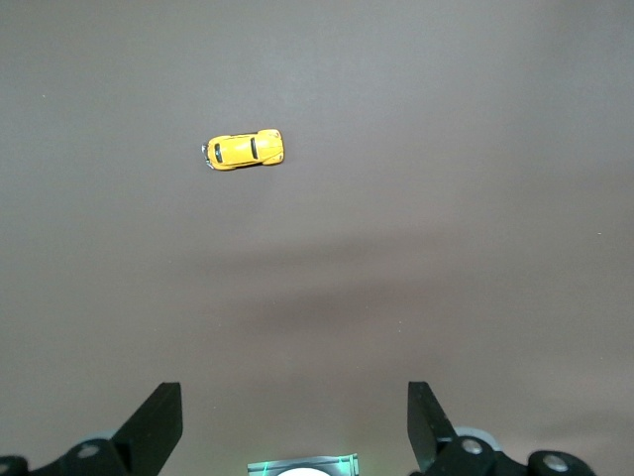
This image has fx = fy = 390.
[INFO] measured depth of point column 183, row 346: 24 inches
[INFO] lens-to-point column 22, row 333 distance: 24 inches
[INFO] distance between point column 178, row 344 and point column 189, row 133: 13 inches
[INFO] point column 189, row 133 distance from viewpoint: 21 inches
